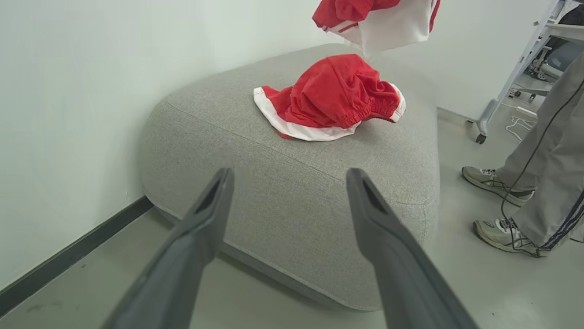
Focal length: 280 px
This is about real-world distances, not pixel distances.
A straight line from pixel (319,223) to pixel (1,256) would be 50.8cm long.
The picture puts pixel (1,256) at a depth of 40.8cm.
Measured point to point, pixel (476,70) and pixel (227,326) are 181.2cm apart.
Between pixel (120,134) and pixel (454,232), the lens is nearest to pixel (120,134).
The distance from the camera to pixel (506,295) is 73.1cm.
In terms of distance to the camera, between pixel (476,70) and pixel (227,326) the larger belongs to pixel (476,70).
